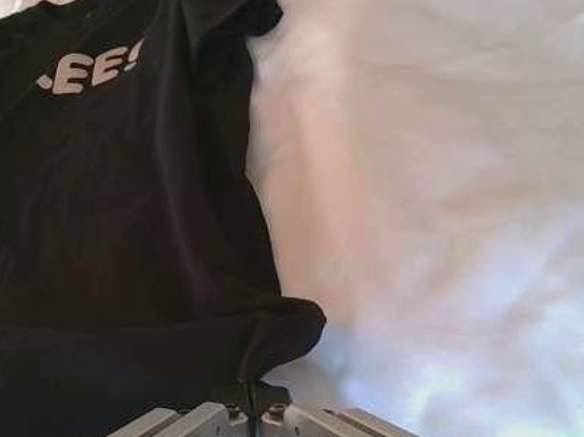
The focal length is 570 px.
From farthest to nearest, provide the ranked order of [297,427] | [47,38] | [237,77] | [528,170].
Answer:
[47,38]
[237,77]
[528,170]
[297,427]

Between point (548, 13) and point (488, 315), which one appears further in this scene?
point (548, 13)

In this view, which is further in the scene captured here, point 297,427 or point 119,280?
point 119,280

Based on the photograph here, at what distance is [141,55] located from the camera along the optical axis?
476 millimetres

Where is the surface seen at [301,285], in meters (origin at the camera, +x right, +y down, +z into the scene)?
(0.004, 0.033, 0.282)

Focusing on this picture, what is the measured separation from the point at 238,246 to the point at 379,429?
0.167 meters

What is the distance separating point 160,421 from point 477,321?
0.147 m

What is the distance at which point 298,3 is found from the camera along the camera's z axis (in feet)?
1.473

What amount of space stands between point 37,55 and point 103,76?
0.389 ft

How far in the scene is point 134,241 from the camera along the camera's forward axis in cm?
33.4

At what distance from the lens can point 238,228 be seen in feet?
1.026

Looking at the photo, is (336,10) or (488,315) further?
(336,10)

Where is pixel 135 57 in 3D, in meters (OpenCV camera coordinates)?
(-0.133, -0.137, 0.481)

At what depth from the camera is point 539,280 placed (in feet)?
0.808

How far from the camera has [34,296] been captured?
33.7cm

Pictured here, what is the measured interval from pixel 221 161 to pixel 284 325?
138 mm

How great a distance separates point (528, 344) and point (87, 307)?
22.4 cm

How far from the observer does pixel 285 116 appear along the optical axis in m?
0.370

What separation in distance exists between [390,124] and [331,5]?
0.140 m

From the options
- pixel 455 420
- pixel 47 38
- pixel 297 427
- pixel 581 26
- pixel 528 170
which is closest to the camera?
pixel 297 427

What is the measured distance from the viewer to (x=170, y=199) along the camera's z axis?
0.324m

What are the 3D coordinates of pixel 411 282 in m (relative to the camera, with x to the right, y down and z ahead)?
(0.053, 0.029, 0.263)

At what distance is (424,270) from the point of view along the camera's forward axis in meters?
0.264
